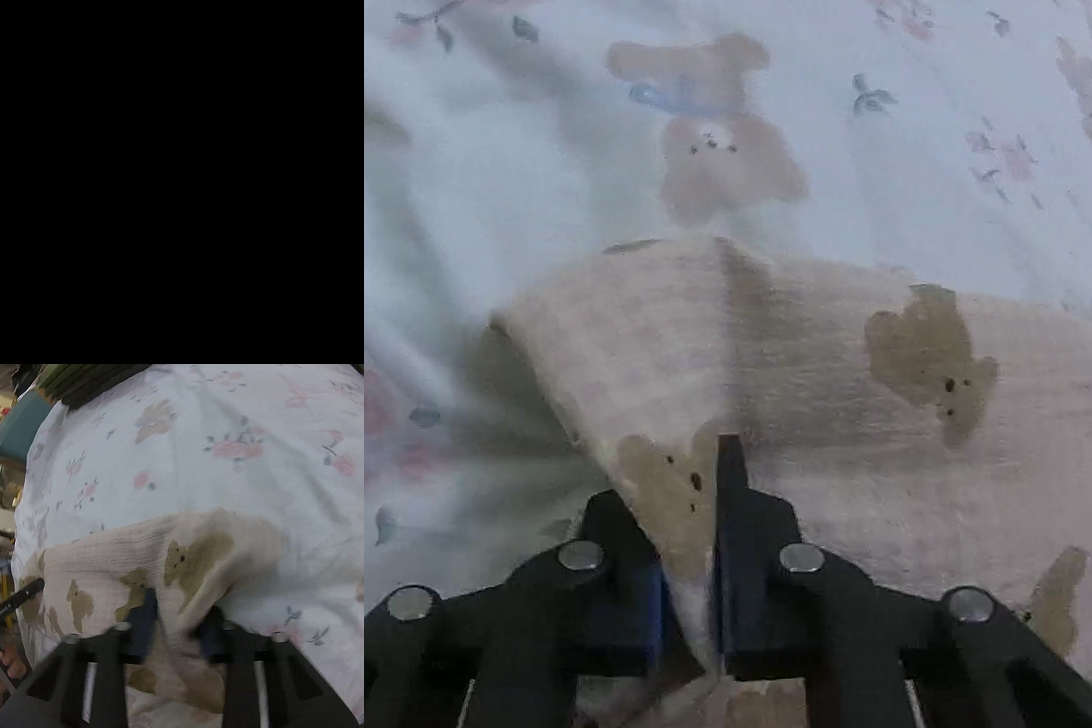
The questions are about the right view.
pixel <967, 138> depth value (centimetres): 15.9
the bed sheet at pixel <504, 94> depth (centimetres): 10.5
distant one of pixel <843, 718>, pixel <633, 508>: pixel <633, 508>
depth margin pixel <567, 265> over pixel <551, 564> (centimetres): 3.1
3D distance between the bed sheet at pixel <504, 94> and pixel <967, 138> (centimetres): 14.1
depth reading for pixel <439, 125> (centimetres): 9.8
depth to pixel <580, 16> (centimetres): 11.5
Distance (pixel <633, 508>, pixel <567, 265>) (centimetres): 5.0
